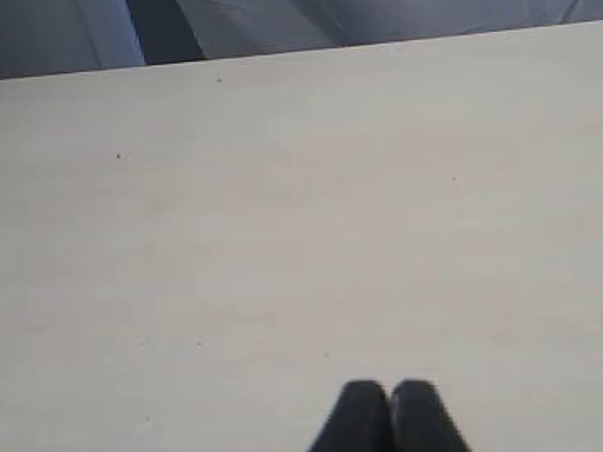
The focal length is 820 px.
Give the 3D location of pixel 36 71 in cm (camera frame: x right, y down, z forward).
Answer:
(-29.6, -17.4, 96.5)

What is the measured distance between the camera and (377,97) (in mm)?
601

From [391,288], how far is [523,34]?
1.088ft

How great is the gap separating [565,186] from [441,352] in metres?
0.150

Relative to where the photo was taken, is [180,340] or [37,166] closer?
[180,340]

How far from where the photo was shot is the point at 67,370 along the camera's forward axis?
16.14 inches

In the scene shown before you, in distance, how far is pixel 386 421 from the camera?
0.332ft

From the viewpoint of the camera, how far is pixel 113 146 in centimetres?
60.5

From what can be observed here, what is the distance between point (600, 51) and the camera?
0.602 metres

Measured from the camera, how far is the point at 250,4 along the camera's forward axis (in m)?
0.884

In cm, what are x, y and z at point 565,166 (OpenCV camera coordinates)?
(15.7, -3.6, 47.9)

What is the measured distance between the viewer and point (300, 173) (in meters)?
0.527

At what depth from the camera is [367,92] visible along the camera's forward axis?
2.008 feet

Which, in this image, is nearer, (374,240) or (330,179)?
(374,240)

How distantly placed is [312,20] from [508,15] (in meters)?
0.205

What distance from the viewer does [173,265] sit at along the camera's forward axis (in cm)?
46.7

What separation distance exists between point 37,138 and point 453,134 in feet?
1.021

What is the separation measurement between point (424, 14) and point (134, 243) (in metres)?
0.467

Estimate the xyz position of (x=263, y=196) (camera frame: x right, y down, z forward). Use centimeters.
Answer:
(-2.3, -1.8, 51.2)

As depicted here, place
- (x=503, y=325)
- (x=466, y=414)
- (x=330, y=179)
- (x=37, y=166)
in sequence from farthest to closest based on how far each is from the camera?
1. (x=37, y=166)
2. (x=330, y=179)
3. (x=503, y=325)
4. (x=466, y=414)

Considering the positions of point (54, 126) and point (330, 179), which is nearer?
point (330, 179)

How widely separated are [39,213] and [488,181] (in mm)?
282

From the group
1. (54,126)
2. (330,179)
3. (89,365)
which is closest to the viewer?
(89,365)
